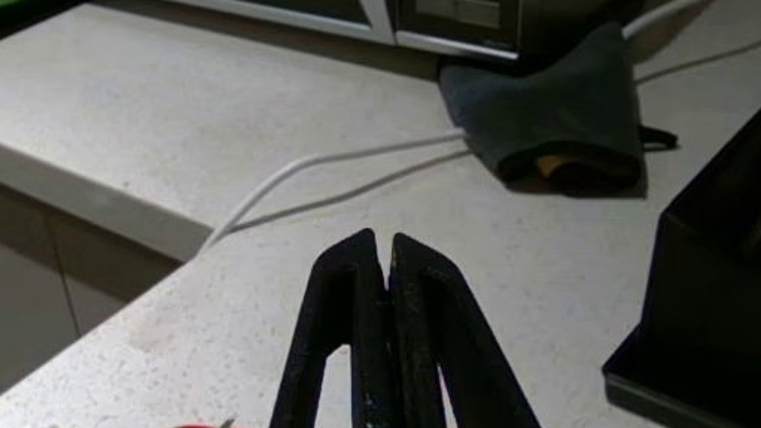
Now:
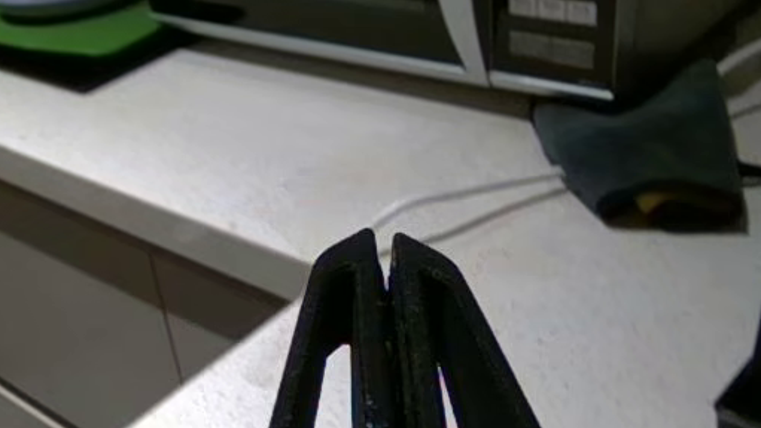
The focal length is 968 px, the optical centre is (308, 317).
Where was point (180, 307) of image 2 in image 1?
[77, 270]
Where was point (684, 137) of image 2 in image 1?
[586, 100]
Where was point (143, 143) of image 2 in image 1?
[39, 99]
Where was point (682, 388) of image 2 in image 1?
[573, 353]
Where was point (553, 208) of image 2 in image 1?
[454, 169]
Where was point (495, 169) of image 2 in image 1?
[398, 129]
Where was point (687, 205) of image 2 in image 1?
[587, 168]
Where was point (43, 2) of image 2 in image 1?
out of view
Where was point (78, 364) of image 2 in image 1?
out of view
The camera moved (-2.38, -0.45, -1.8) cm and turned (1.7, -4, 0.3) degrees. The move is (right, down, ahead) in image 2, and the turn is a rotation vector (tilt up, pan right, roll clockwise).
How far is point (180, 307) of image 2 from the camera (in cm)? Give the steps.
Same point in image 1: (77, 270)
Lens distortion: small
Without the rotation = (77, 270) rotated by (-1.7, 4, -0.3) degrees = (147, 300)
Parallax in x = 147 - 180 = -33 px
Pixels from centre = 147 - 308 = -161 px
Depth = (focal length * move right - pixels from centre * move ahead) / parallax = (968 * (-2.38) - (-161) * (-1.8)) / (-33) = (-2303.84 - 289.8) / (-33) = -2593.64 / (-33) = 78.6 cm
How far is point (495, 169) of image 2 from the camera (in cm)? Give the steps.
Same point in image 1: (398, 129)
Lens distortion: small
Without the rotation = (398, 129) rotated by (-1.7, 4, -0.3) degrees = (465, 156)
Parallax in x = 465 - 495 = -30 px
Pixels from centre = 465 - 308 = 157 px
Depth = (focal length * move right - pixels from centre * move ahead) / parallax = (968 * (-2.38) - 157 * (-1.8)) / (-30) = (-2303.84 - (-282.6)) / (-30) = -2021.24 / (-30) = 67.4 cm
